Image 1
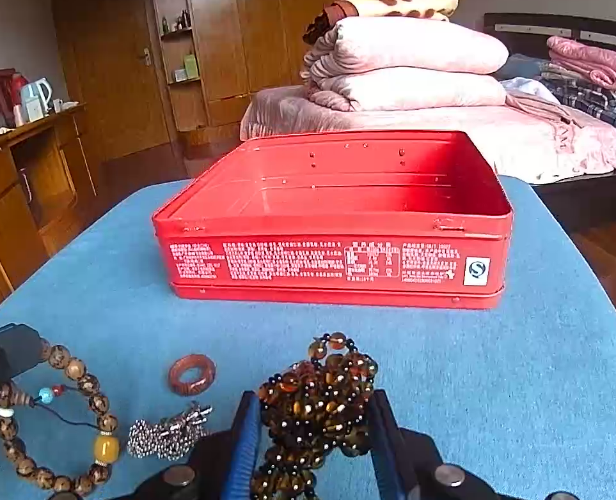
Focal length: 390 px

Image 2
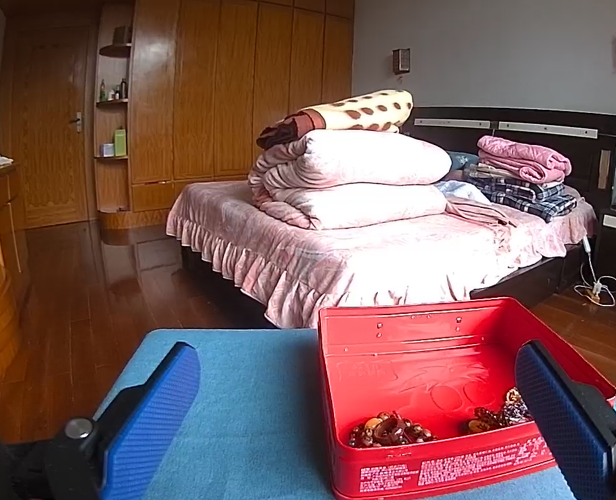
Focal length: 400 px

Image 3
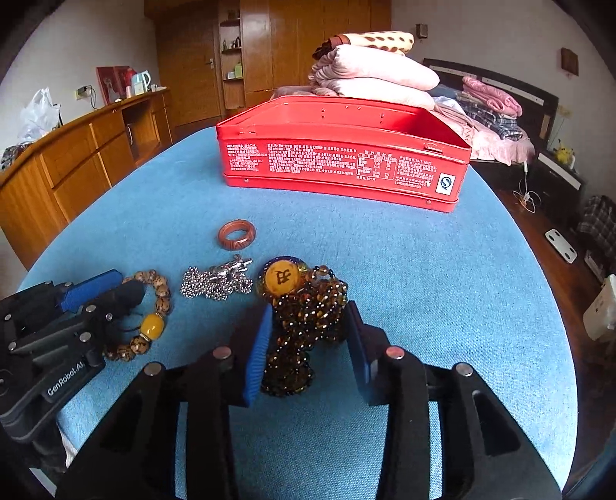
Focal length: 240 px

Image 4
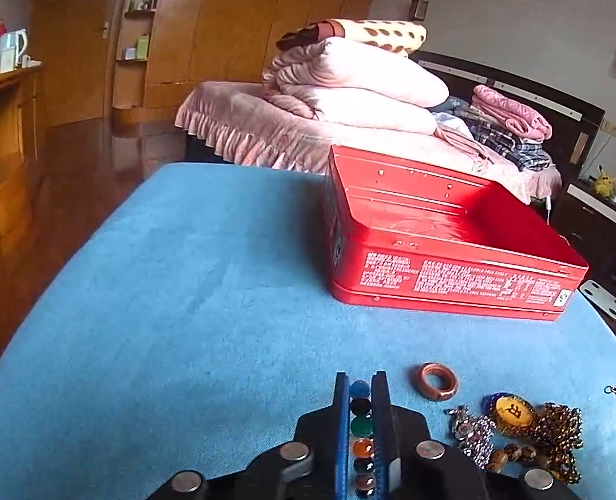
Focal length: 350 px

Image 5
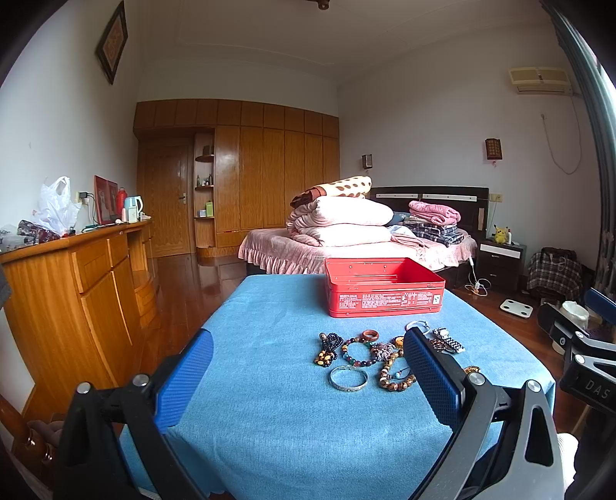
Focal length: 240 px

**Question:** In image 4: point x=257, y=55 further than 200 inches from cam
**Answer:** No

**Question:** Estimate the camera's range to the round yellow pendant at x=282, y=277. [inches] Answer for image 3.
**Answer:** 5.4 inches

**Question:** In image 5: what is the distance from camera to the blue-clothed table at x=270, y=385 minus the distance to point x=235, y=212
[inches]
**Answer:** -127.1 inches

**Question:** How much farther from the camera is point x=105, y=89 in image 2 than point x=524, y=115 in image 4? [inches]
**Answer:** 58.7 inches

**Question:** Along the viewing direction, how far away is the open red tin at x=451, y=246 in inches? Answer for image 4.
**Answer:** 9.6 inches

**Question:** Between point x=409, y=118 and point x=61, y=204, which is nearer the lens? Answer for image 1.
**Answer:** Point x=409, y=118

